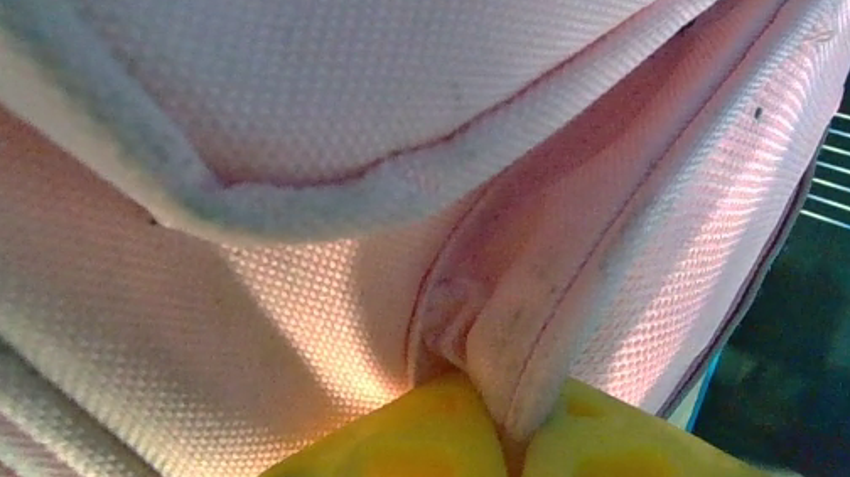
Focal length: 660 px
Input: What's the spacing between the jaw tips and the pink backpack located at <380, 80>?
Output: Roughly 5.2 centimetres
